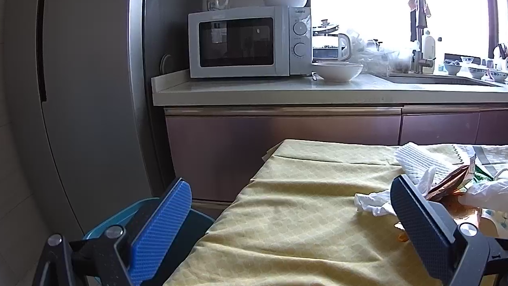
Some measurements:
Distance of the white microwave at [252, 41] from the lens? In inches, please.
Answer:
About 32.7 inches.
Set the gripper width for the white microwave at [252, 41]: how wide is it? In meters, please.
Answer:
Approximately 0.244 meters.
